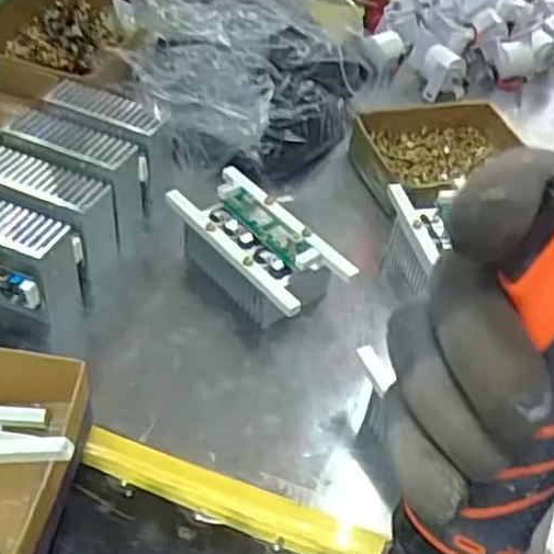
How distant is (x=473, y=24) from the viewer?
1036 millimetres

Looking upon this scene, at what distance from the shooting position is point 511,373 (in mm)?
177

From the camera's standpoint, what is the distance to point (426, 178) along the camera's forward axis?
2.680ft

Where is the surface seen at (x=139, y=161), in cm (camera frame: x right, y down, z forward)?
(-13.1, -10.9, 71.3)

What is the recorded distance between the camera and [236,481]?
0.540 m

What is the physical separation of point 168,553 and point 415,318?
35.2cm

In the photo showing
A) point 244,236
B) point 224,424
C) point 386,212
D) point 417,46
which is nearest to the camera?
point 224,424

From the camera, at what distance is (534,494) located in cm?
19.9

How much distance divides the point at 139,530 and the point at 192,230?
0.281 m

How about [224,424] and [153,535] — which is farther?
[224,424]

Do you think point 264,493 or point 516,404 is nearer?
point 516,404

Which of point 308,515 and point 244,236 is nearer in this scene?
point 308,515

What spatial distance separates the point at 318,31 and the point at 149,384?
0.482 metres

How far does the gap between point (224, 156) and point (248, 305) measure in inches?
7.39

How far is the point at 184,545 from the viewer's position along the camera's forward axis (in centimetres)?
49.6

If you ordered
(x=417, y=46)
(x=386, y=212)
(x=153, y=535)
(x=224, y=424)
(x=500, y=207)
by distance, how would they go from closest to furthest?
1. (x=500, y=207)
2. (x=153, y=535)
3. (x=224, y=424)
4. (x=386, y=212)
5. (x=417, y=46)

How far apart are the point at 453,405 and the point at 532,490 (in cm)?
3.6

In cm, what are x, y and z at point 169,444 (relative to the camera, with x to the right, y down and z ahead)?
(-8.3, 13.0, 56.2)

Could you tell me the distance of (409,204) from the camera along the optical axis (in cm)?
71.9

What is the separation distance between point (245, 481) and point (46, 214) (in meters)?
0.269

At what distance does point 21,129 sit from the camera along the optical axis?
0.680 metres

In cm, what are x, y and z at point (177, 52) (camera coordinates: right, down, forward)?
(-10.0, -22.5, 75.7)

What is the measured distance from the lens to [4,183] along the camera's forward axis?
24.93 inches
